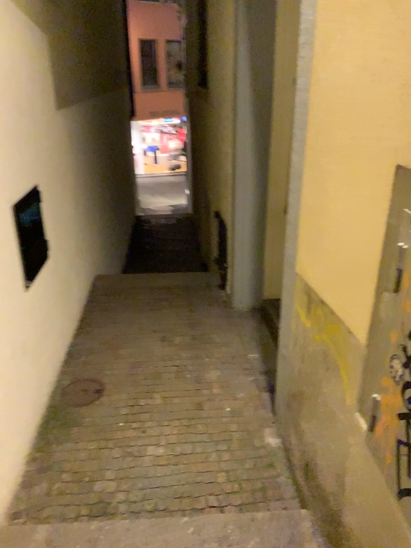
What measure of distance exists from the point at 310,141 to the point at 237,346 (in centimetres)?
197

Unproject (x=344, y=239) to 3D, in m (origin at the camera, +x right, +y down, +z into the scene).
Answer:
(0.48, -0.10, 1.57)

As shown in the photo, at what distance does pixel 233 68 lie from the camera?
370cm

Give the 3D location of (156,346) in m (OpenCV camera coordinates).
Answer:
(-0.38, 0.61, 3.56)

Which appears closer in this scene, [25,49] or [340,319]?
[340,319]

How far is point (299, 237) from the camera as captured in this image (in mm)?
2195

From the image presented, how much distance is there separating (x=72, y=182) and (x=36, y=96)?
1.02 meters

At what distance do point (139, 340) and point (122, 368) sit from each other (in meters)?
0.39

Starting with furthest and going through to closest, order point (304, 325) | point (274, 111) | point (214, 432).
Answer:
point (274, 111) > point (214, 432) > point (304, 325)

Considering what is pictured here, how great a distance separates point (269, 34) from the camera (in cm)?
326

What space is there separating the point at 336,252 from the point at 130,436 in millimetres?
1709

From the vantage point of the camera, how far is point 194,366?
3.32m

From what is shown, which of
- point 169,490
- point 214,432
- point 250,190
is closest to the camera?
point 169,490

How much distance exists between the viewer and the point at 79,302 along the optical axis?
386cm

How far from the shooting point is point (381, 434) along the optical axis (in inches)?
52.0

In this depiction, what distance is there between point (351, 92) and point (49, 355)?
2.35 meters

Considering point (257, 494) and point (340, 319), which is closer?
point (340, 319)

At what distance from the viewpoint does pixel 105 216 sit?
490cm

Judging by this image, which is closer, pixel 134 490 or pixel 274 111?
pixel 134 490

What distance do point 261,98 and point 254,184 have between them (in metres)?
0.65

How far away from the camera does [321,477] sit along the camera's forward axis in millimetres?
1874

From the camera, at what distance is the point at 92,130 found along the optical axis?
451 centimetres

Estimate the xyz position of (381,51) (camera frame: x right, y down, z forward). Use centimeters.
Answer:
(47, -58, 122)
